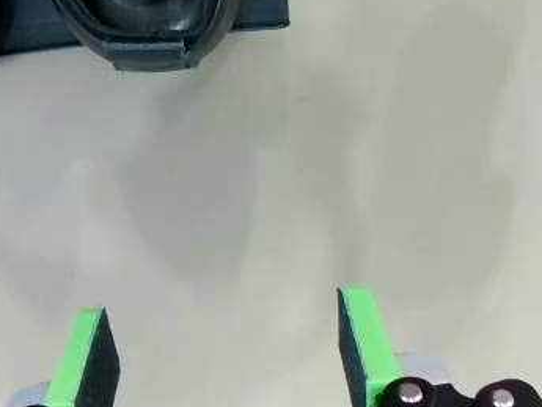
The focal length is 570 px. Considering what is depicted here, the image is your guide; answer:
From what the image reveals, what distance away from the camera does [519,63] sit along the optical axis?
0.334 metres

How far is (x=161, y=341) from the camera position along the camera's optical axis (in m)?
0.354

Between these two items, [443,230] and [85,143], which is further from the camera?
[443,230]

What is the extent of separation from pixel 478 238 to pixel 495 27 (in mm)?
135

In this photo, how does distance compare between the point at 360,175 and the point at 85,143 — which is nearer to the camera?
the point at 85,143

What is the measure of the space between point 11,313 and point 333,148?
0.751 ft

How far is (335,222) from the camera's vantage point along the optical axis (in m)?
0.346

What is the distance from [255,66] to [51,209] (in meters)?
0.148

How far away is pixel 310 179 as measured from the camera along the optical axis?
0.337 meters

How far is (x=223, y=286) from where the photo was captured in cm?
34.9

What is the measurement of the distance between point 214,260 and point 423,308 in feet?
0.470

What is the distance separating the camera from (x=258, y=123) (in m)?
0.325

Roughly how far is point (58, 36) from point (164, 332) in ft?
0.646

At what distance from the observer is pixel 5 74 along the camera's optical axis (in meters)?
0.300

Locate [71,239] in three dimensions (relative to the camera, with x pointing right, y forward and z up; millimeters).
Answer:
(-120, 330, -23)

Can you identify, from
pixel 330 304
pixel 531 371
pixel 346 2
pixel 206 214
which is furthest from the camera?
pixel 531 371

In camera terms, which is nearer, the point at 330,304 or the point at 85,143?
the point at 85,143

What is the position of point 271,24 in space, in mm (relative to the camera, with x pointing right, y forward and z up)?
(1, 253, 82)

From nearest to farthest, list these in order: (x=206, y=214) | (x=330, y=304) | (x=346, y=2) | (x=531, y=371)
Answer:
1. (x=346, y=2)
2. (x=206, y=214)
3. (x=330, y=304)
4. (x=531, y=371)

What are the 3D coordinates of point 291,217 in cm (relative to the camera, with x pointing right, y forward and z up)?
(1.2, 34.2, -0.9)

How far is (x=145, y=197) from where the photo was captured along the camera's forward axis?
32.9cm

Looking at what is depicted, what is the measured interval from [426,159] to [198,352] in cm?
18.8

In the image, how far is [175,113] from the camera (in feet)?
1.044
